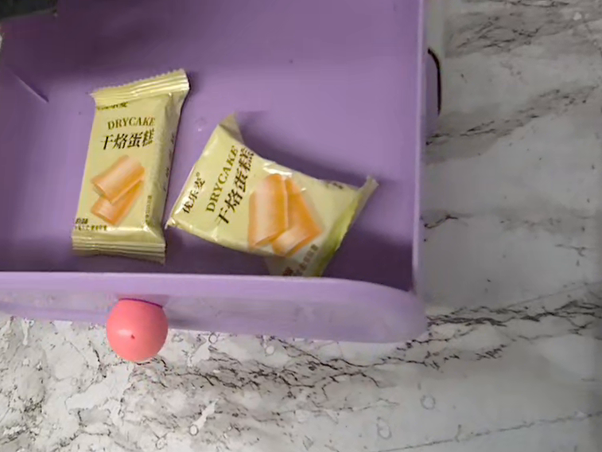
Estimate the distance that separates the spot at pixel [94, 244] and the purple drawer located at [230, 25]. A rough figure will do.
The estimated distance from the purple drawer located at [230, 25] to the spot at pixel [94, 244] is 5 inches.
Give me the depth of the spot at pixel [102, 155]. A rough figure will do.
From where the picture was taken, the spot at pixel [102, 155] is about 10 inches away.
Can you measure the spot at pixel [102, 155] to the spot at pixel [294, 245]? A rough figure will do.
Measured in 3D, the distance from the spot at pixel [102, 155] to the spot at pixel [294, 245] is 4 inches.
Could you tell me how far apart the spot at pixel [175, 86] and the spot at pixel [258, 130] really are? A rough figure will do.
A straight line from the spot at pixel [175, 86] to the spot at pixel [258, 130] would be 2 inches long.
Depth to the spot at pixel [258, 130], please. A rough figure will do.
Looking through the camera, the spot at pixel [258, 130] is about 10 inches away.
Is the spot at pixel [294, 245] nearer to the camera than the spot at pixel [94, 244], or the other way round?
In the depth comparison of the spot at pixel [94, 244] and the spot at pixel [294, 245], the closer one is the spot at pixel [294, 245].
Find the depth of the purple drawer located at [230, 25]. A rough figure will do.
The range from the camera to the purple drawer located at [230, 25] is 10 inches.
